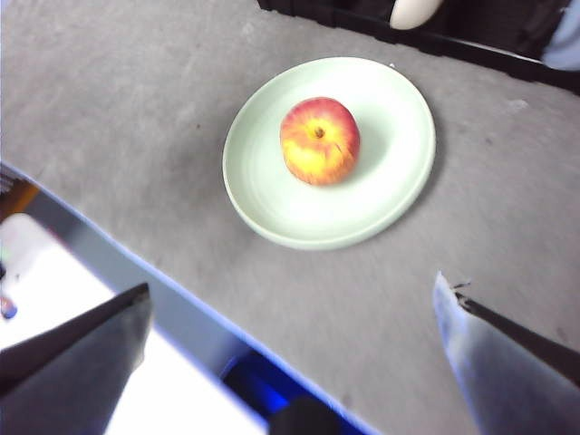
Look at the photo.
Am I to the right of the apple, meaning I should slide left? No
Along the approach axis, how far is the green plate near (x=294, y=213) ahead of the jaws in centimetres? Tell me briefly. That'd be 24.4 cm.
fingertips to the apple, forward component along the approach axis only in centimetres? Tell me briefly. Something like 22.7 cm.
